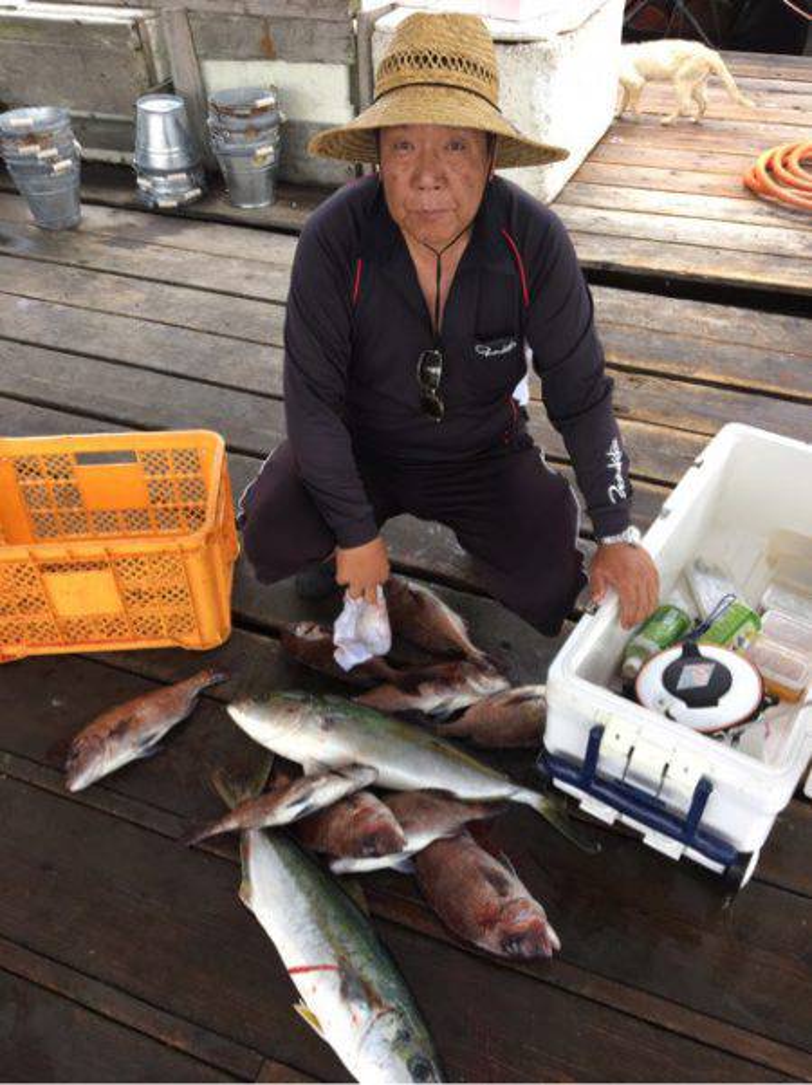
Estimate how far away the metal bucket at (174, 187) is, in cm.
482.8
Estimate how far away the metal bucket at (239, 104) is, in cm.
447.7
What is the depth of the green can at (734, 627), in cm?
200.8
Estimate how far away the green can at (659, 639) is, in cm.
198.3
